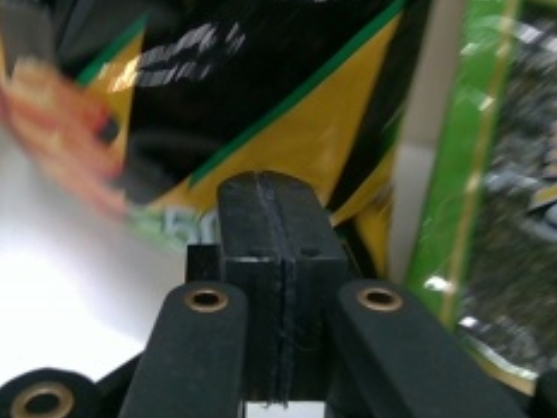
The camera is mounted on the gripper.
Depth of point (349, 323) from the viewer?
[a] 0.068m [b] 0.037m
a
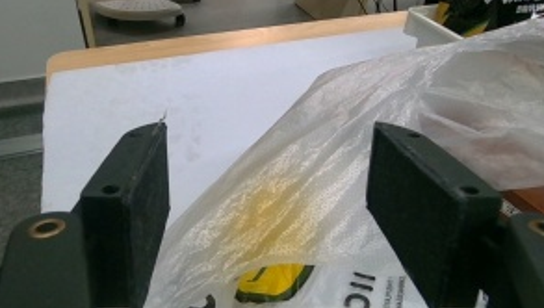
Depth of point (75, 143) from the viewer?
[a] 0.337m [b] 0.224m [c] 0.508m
a
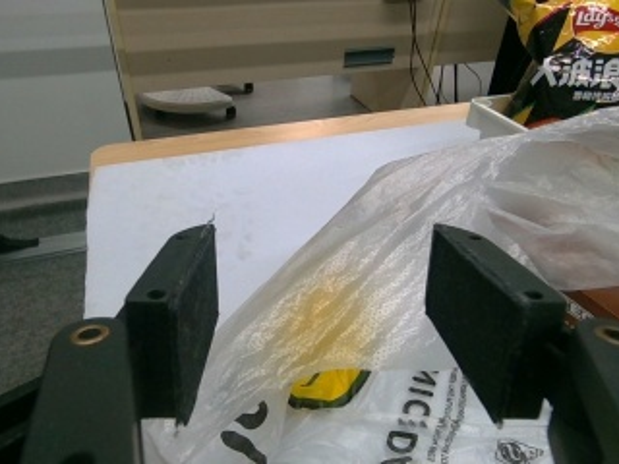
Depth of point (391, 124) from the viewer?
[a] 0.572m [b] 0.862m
a
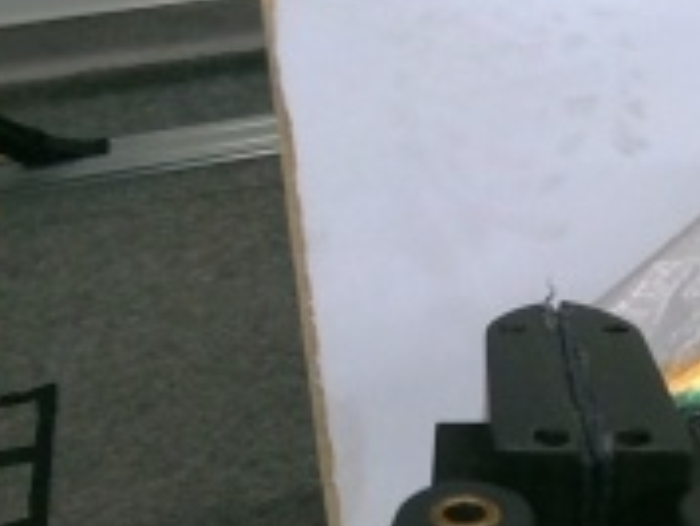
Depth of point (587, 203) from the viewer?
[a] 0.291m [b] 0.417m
a
